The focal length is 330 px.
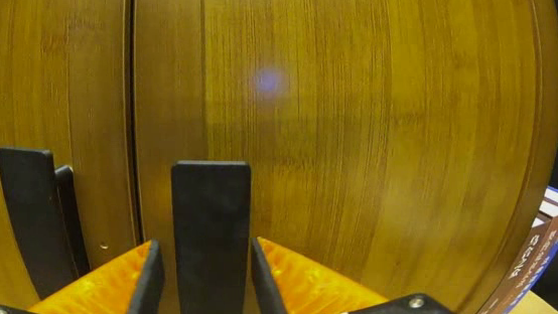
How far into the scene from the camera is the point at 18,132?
13.9 cm

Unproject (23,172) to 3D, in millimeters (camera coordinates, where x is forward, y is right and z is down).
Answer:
(110, -109, 14)

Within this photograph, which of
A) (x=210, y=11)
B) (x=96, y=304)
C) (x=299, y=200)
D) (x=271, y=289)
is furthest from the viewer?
(x=299, y=200)

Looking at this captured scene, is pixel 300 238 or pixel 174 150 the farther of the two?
pixel 300 238

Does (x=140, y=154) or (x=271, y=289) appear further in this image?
(x=140, y=154)

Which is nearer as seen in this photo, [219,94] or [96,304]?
[96,304]

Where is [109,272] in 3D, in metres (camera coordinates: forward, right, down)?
(0.114, -0.065, 0.059)

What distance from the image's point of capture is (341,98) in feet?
0.528

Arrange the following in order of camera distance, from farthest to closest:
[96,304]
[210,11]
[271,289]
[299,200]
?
[299,200]
[210,11]
[271,289]
[96,304]

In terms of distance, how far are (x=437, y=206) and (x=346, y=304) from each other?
12.6 centimetres

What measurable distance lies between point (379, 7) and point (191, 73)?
0.349 ft

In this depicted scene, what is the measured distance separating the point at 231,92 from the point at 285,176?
0.188 ft

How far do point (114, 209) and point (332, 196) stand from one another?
118 millimetres

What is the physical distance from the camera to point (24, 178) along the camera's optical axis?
11.0cm

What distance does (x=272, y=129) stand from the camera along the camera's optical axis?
161 millimetres

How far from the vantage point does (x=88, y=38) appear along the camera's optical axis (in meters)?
0.126

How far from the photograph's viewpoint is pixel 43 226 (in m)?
0.122

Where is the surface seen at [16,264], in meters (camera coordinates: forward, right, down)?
(0.169, -0.180, 0.106)

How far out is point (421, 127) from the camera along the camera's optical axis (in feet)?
0.568

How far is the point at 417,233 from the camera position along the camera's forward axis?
0.650 feet

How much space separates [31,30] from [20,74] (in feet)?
0.097

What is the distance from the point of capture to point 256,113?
0.157 m

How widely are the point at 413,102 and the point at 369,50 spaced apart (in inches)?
1.63
